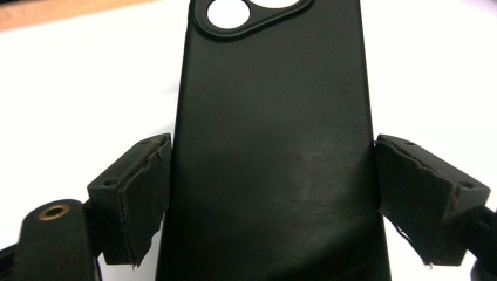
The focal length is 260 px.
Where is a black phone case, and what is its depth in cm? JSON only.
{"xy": [273, 219], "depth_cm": 7.8}
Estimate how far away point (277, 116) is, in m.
0.085
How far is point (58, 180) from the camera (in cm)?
16.6
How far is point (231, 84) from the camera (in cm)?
8.8
